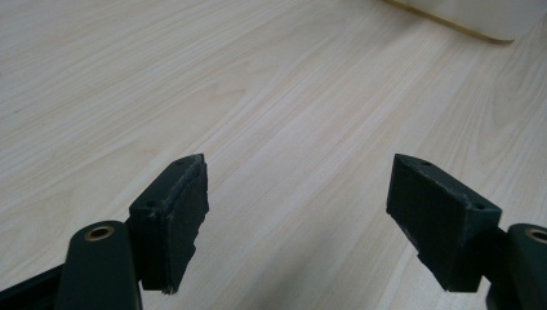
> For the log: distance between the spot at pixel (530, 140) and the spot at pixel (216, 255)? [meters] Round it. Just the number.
0.23
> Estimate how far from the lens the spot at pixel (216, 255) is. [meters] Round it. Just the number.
0.15
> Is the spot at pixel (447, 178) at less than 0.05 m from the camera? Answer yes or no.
No
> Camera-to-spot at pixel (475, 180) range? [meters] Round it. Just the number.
0.18
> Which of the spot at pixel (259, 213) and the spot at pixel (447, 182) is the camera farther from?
spot at pixel (259, 213)
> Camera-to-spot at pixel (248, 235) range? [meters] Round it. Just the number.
0.15
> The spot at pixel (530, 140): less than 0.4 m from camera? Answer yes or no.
Yes
